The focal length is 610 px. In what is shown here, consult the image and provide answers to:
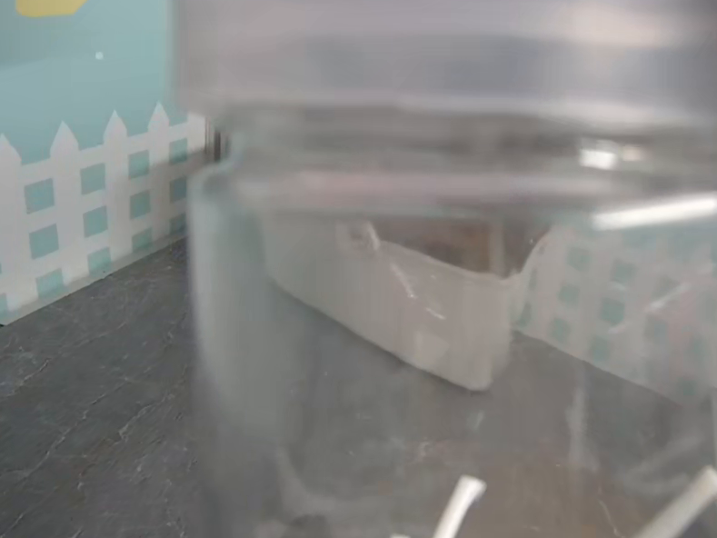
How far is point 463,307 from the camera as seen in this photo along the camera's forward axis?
0.196 ft

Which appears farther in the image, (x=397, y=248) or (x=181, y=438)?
(x=181, y=438)

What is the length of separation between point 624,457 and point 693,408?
0.153ft

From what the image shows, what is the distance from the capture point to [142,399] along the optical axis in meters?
0.60

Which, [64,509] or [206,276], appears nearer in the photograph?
[206,276]

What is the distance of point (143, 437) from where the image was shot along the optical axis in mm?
568

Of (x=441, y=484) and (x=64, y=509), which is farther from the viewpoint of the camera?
(x=64, y=509)

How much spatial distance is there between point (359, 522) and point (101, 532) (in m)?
0.49

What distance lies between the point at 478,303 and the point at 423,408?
11 mm

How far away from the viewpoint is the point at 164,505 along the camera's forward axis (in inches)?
20.22

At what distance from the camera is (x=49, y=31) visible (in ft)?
2.15

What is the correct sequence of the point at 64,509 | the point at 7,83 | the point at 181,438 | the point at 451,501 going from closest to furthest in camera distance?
the point at 451,501 < the point at 64,509 < the point at 181,438 < the point at 7,83

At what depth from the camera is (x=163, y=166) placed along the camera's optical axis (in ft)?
2.76

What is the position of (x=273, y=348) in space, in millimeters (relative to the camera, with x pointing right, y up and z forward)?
(-8, -7, 65)

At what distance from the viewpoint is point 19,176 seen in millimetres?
685

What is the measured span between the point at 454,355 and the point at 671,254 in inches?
1.24

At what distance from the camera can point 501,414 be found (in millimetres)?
60

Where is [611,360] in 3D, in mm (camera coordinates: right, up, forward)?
(28, -9, 64)

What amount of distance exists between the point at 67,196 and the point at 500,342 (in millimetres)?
755

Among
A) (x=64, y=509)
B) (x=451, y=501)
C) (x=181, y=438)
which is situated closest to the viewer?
(x=451, y=501)

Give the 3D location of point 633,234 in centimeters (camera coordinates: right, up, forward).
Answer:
(3.0, 0.3, 6.2)

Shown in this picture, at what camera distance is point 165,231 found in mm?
884

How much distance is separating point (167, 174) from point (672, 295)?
83.9cm
